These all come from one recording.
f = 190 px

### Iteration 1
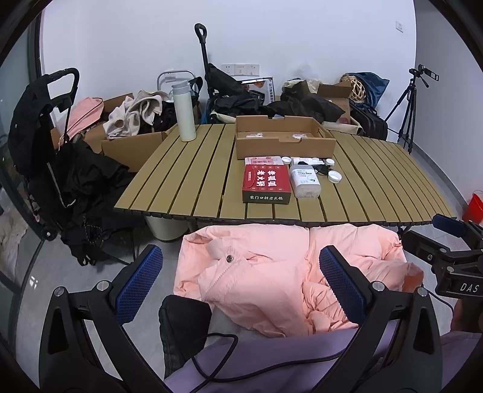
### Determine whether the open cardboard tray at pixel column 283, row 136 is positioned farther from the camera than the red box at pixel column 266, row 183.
Yep.

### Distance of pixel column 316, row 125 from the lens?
634 mm.


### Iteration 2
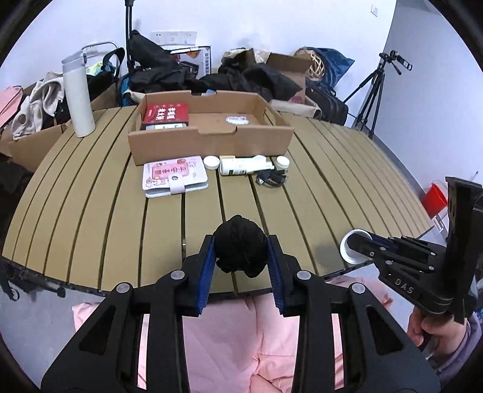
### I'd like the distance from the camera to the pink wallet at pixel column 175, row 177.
277 mm.

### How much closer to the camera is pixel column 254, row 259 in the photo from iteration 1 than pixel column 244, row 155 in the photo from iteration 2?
83 mm.

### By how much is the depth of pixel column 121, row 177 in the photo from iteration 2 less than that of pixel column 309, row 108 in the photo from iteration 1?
458 mm.


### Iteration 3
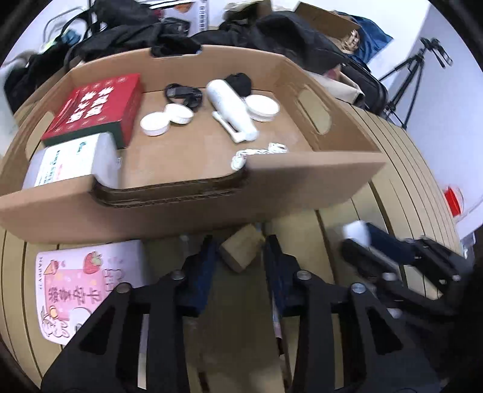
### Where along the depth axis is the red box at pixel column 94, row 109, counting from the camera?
132 mm.

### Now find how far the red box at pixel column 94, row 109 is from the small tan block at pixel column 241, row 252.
196 mm.


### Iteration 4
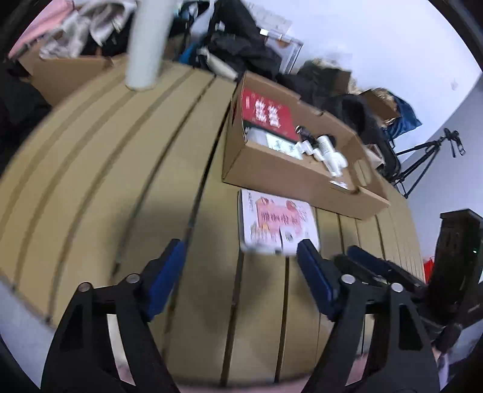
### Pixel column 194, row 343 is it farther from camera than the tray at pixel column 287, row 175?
Nope.

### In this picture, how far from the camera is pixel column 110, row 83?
242 mm.

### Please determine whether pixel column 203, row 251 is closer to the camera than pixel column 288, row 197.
Yep.


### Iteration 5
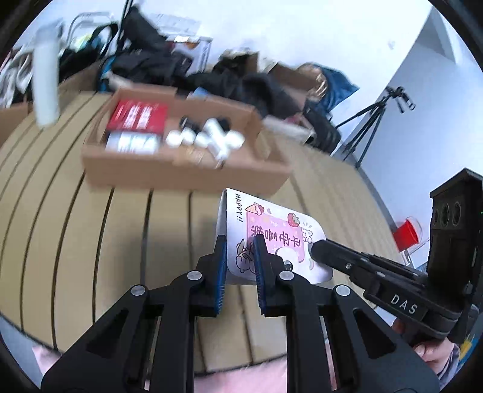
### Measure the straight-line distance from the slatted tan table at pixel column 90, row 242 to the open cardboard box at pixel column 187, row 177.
155 mm.

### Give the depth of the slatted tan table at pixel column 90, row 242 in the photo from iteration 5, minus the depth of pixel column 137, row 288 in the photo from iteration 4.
99 mm.

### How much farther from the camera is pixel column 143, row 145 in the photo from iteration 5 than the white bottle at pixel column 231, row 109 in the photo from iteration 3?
54 mm.

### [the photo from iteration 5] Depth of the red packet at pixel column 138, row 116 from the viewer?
281 mm.

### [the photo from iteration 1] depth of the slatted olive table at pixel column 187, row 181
483 mm.

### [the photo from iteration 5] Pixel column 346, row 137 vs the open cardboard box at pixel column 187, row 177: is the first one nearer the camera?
Nope.

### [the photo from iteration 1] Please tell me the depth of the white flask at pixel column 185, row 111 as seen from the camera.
590 mm.

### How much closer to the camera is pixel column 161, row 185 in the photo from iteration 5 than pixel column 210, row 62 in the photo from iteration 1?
777 mm.

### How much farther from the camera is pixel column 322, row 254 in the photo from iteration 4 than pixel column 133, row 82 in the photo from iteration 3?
74 mm.

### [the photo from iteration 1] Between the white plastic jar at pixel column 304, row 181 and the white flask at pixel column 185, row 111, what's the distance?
463 mm.

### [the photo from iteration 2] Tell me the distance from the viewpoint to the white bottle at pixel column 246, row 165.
320 mm.

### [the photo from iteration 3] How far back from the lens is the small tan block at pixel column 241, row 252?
118 mm.

